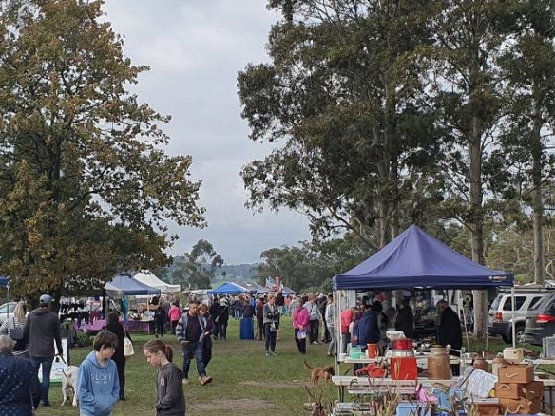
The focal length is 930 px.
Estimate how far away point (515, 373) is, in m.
9.531
